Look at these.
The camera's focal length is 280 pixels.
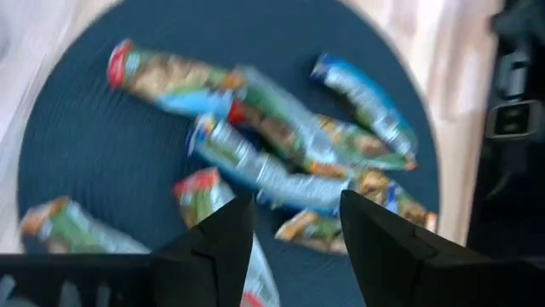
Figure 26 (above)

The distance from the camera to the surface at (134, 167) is 8 in.
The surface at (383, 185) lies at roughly 10 in from the camera.
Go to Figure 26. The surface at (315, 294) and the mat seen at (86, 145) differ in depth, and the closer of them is the mat seen at (86, 145).
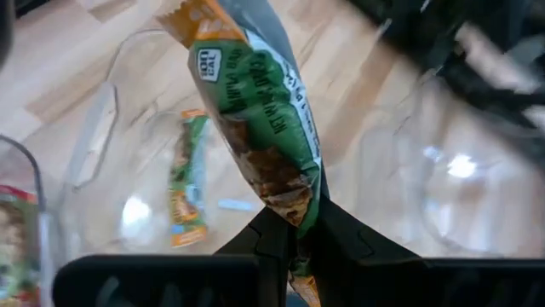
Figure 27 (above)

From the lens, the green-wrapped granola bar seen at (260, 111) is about 3 in away.
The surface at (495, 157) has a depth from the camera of 18 in.
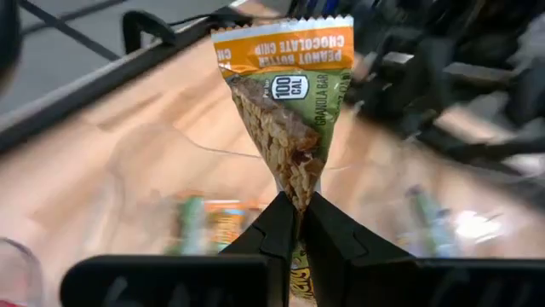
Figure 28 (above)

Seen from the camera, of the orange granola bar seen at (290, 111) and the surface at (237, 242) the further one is the orange granola bar seen at (290, 111).
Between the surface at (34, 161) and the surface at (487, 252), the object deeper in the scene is the surface at (487, 252).
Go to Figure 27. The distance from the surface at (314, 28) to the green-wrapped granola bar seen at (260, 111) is 15 in.
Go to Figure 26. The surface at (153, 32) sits 8 in from the camera.
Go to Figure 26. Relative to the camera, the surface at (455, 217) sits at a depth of 13 in.
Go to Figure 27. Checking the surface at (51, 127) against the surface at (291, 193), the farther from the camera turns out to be the surface at (51, 127).
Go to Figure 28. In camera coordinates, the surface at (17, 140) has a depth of 12 in.
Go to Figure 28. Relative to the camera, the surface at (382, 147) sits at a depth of 19 in.
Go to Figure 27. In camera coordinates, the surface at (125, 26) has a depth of 12 in.
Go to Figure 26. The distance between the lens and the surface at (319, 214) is 9 in.
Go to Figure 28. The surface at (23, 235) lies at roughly 10 in from the camera.
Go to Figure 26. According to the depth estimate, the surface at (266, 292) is 9 in from the camera.
